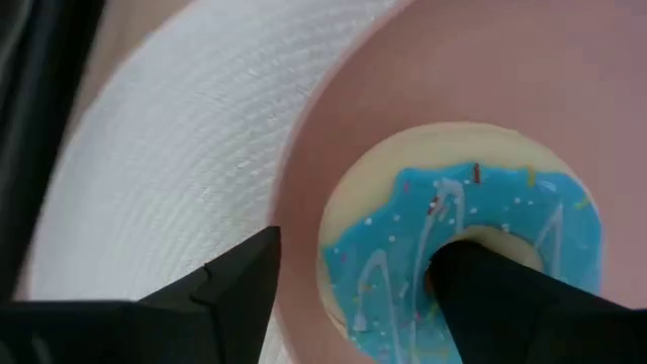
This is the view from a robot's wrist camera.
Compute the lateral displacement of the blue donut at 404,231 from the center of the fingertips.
For the blue donut at 404,231: 1.1 centimeters right.

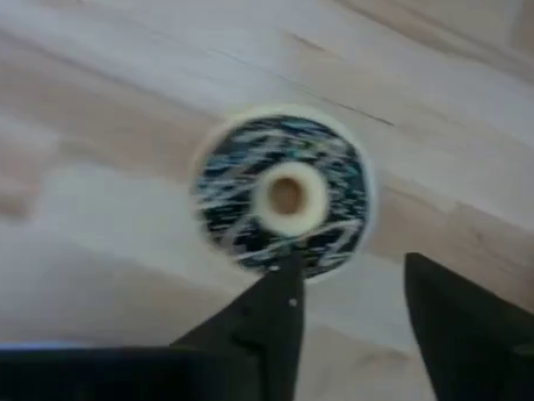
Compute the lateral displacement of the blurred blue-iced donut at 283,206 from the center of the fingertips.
For the blurred blue-iced donut at 283,206: 2.6 centimeters left.

